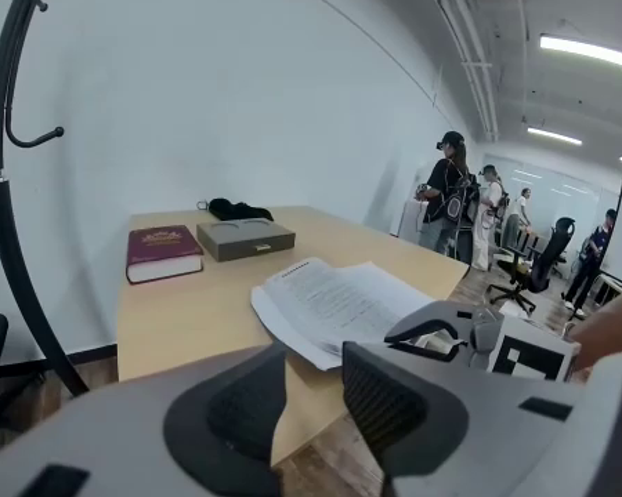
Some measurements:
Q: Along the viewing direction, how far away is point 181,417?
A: 49 mm
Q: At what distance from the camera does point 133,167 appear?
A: 682 mm
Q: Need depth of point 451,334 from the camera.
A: 194 mm
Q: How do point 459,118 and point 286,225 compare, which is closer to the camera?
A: point 286,225
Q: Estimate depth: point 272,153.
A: 1087 mm
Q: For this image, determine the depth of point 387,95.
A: 1533 mm
